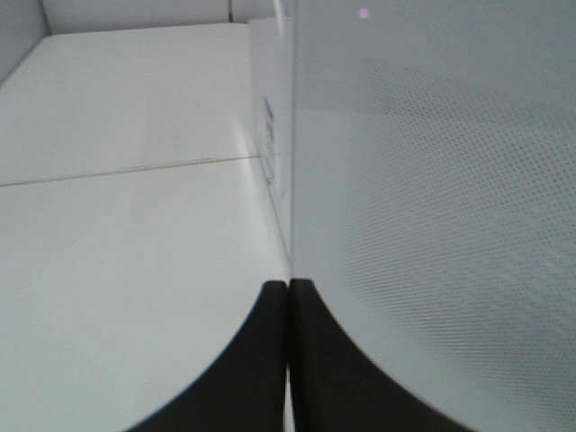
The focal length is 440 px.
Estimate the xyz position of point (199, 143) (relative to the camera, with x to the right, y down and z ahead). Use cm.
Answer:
(-11.1, -6.7, 56.5)

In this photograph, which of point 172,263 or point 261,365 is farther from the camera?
point 172,263

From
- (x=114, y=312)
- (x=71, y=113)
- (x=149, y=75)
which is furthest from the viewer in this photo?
(x=149, y=75)

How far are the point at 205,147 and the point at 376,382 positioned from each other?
0.508m

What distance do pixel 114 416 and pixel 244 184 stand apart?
273 mm

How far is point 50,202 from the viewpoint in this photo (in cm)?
48.9

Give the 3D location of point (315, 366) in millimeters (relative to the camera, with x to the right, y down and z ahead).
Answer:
(5, 29, 77)

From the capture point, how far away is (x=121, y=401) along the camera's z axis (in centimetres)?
29.2

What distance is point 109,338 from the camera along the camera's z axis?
334 millimetres

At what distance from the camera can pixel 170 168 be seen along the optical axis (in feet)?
1.753

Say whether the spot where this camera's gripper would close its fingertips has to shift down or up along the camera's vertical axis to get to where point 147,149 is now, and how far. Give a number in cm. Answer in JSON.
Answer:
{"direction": "up", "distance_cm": 9.0}

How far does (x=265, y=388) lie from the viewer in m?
0.070

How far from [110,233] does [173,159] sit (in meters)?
0.132

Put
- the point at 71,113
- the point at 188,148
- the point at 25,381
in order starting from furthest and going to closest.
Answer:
1. the point at 71,113
2. the point at 188,148
3. the point at 25,381

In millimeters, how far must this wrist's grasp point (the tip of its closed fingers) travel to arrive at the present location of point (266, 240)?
302

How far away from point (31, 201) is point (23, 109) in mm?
246

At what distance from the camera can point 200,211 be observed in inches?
18.30

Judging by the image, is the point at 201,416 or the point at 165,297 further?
the point at 165,297

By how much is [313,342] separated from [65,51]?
0.960 meters

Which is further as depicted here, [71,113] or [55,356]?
[71,113]

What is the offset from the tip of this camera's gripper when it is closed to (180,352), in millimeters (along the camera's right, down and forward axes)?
(-76, 81, 202)

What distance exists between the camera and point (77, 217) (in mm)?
464

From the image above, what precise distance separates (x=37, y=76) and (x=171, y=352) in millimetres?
651

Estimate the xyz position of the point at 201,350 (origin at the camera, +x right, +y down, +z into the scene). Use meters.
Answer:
(-0.062, 0.111, 0.322)

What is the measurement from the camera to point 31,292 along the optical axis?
37.8 cm

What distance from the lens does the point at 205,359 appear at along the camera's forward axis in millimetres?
318

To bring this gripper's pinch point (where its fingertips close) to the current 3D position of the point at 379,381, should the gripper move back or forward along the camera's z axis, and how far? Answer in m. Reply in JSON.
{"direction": "back", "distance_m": 0.048}
